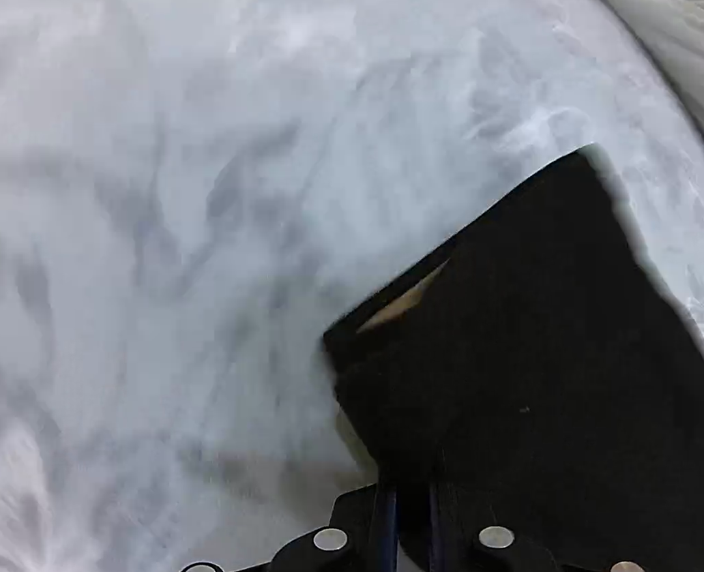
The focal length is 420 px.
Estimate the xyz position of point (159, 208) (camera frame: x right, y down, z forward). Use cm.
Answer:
(-6.0, -2.6, 12.1)

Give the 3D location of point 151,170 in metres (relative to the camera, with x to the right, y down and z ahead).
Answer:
(-0.065, -0.039, 0.123)

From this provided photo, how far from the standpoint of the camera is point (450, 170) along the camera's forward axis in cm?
17.9

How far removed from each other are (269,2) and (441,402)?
19.3cm

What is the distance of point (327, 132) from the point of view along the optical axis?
0.514ft

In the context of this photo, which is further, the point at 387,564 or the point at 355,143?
the point at 355,143

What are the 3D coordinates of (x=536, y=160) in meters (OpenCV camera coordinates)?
(0.100, -0.074, 0.215)

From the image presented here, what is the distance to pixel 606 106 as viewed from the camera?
1.003 feet

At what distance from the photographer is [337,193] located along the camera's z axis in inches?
5.89

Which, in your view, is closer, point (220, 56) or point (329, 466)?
point (329, 466)

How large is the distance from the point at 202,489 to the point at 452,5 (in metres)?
0.30

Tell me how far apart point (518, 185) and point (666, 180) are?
10.84 inches

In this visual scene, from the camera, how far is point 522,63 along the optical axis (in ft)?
0.83

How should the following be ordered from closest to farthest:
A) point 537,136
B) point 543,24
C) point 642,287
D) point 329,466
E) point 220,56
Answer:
point 329,466, point 220,56, point 642,287, point 537,136, point 543,24

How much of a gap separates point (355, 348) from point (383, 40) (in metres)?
0.16

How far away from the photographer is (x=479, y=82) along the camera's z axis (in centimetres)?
21.5

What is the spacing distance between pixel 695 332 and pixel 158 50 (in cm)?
40.2

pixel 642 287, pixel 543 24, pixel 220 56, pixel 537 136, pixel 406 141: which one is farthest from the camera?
pixel 543 24

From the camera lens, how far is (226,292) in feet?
0.40

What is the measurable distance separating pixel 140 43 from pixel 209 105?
48 millimetres

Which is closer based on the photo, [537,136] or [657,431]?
[657,431]

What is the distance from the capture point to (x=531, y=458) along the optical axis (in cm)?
13.3

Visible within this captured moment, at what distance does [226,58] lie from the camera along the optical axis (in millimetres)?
148
